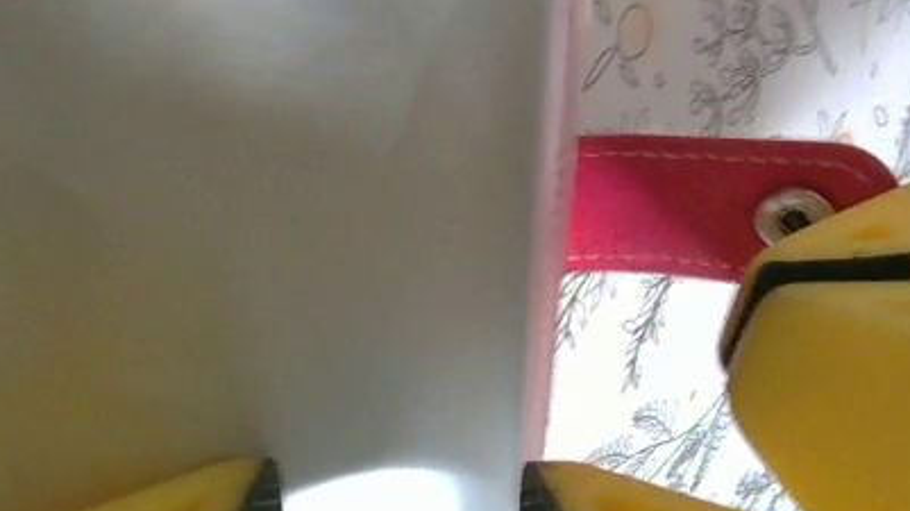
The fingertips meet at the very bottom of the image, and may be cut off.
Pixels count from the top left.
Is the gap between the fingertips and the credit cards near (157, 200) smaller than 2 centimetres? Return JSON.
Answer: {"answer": false}
